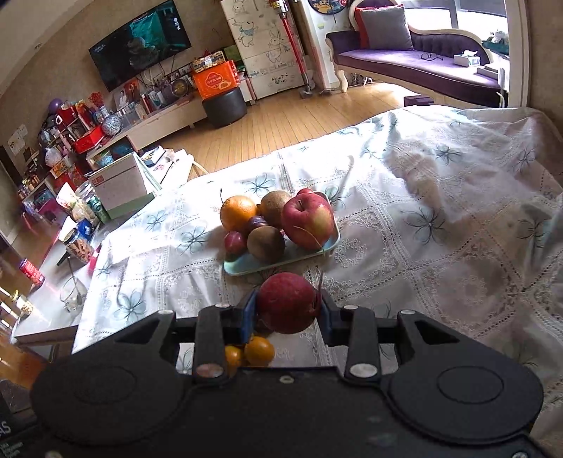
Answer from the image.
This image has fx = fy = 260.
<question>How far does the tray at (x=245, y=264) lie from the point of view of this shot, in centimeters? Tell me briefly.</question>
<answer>Estimated at 41.3 centimeters.</answer>
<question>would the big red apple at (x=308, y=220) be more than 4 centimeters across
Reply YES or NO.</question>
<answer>YES</answer>
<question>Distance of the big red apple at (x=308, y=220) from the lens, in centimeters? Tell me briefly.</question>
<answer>34.6 centimeters, roughly.</answer>
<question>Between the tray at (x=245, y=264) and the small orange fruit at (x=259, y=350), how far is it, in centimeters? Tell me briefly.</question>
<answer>Just about 15.2 centimeters.</answer>
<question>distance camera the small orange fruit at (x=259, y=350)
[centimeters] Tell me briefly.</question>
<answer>Roughly 29.7 centimeters.</answer>
